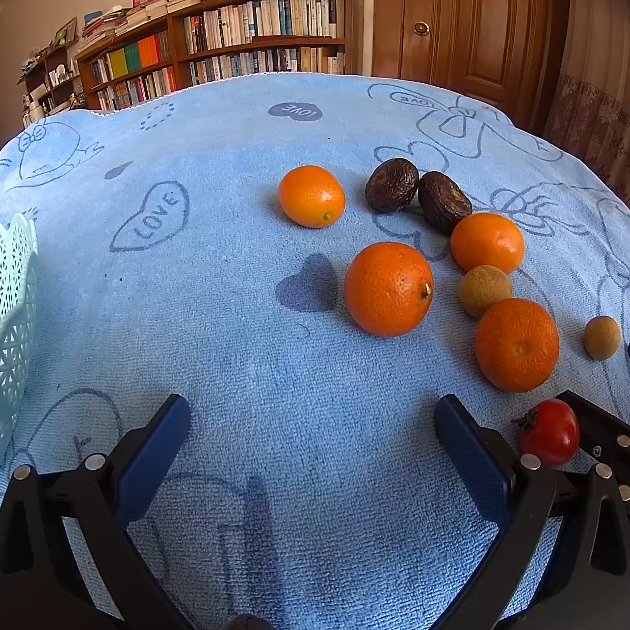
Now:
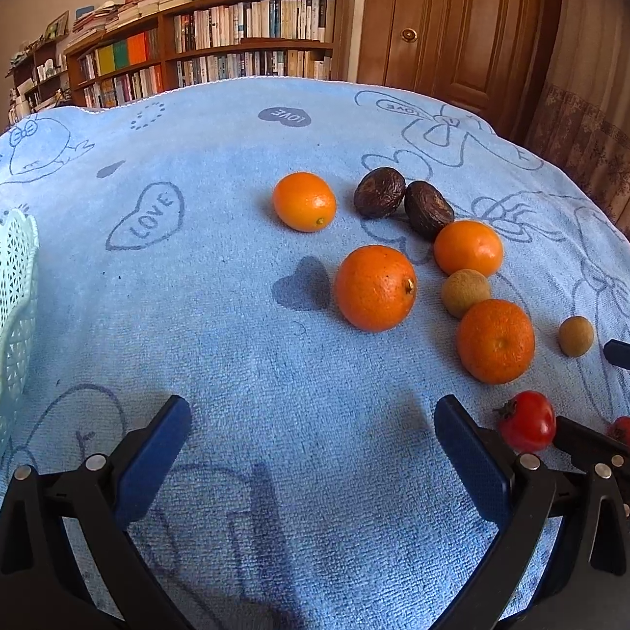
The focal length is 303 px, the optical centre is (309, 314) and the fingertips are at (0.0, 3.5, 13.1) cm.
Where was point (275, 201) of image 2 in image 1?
[281, 197]
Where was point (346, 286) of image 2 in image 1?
[356, 286]
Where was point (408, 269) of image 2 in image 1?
[425, 270]
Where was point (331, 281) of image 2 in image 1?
[340, 280]
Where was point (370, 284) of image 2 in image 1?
[383, 288]
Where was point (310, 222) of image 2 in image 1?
[317, 217]
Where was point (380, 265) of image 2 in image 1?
[395, 266]
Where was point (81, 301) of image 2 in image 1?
[84, 303]
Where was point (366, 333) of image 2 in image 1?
[376, 337]
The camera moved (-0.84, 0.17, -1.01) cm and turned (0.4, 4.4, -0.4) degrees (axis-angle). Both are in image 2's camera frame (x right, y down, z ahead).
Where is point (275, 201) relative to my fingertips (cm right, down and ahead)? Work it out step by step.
In image 1: (281, 197)
Lens distortion: small
With the camera's turn undone = (281, 197) rotated by (-0.4, -4.4, 0.4) degrees = (258, 198)
Disparity in x = 258 - 275 = -17 px
Pixels from centre = 258 - 309 = -51 px
Depth = (focal length · move right - pixels from centre · move ahead) / disparity = (303 · (-0.84) - (-51) · (-1.01)) / (-17) = (-254.52 - 51.51) / (-17) = -306.03 / (-17) = 18.0 cm
Right of the camera ≈ -2.1 cm
Down from the camera ≈ -7.0 cm
From the fingertips = (right, down, depth) - fingertips = (-2.1, -7.0, 18.0) - (0.0, 3.5, 13.1) = (-2.1, -10.5, 4.9) cm
Between the fingers? no
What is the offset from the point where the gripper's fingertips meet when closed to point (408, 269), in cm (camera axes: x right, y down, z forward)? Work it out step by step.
In image 1: (425, 270)
Lens distortion: small
With the camera's turn undone = (425, 270) rotated by (-0.4, -4.4, 0.4) degrees = (399, 274)
Disparity in x = 399 - 408 = -9 px, too small to triangulate
Estimated depth ≈ 12.8 cm
Right of the camera ≈ 4.4 cm
Down from the camera ≈ -2.0 cm
From the fingertips = (right, down, depth) - fingertips = (4.4, -2.0, 12.8) - (0.0, 3.5, 13.1) = (4.4, -5.5, -0.3) cm
Between the fingers? no
